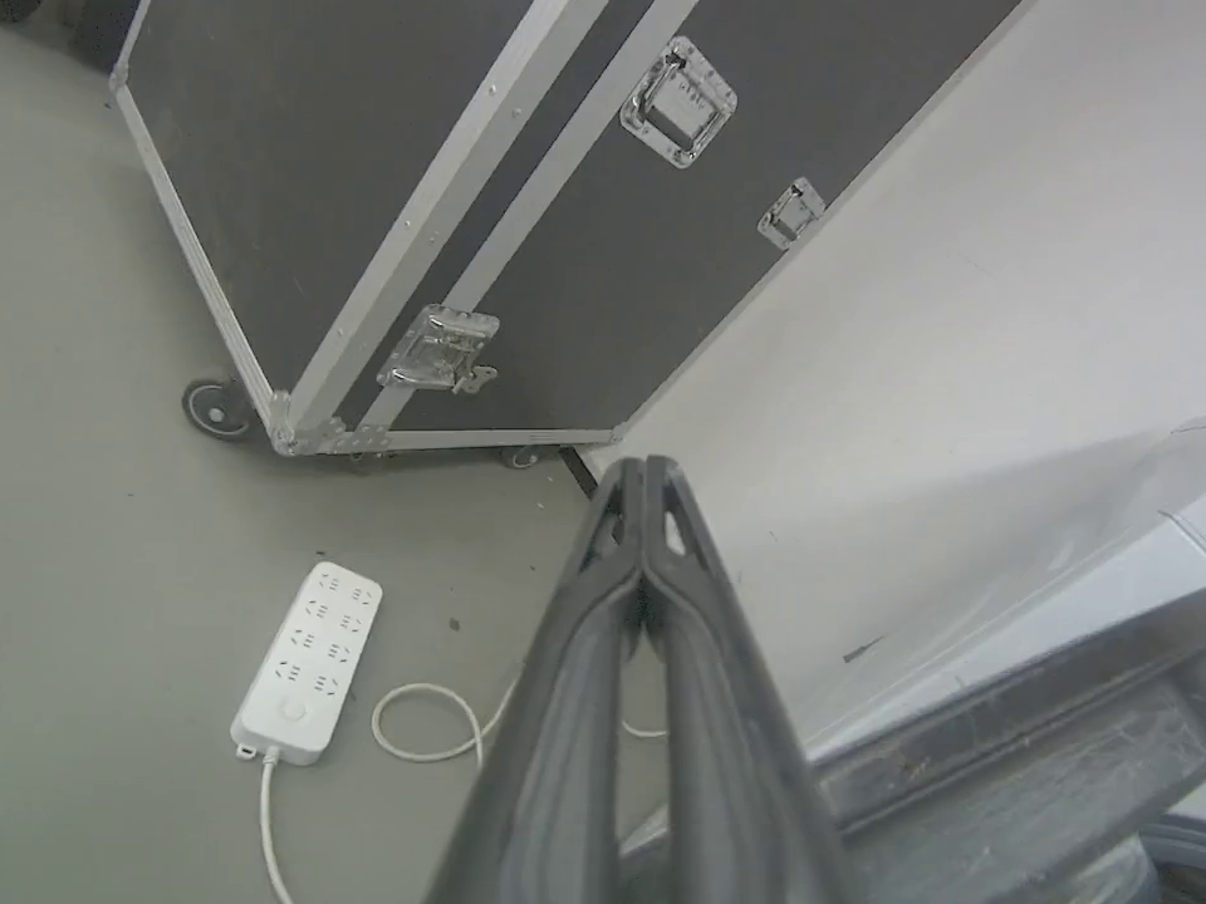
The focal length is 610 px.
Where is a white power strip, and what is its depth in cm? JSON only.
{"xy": [305, 664], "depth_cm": 70.2}
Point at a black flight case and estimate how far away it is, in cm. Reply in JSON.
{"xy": [456, 187], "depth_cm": 66.6}
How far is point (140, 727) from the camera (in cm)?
57.6
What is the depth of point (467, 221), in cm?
71.0
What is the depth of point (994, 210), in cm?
101.5
